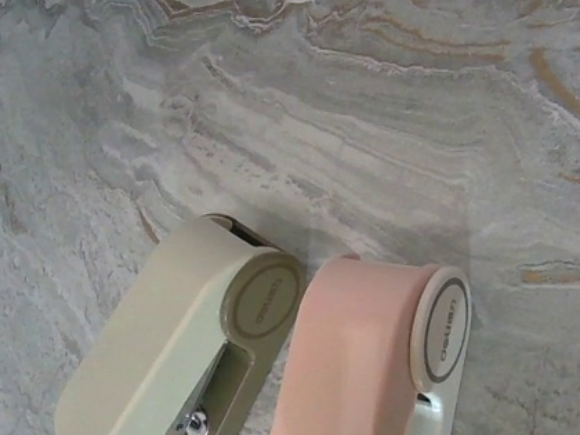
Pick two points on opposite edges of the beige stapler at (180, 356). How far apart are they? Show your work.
True size ≈ 4.4 cm
Endpoints: (113, 312), (253, 403)
Size in pixels = sqrt((253 - 113)^2 + (403 - 312)^2) = 167 px
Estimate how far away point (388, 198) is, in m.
0.134
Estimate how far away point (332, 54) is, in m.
0.149
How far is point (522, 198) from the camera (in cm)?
11.6
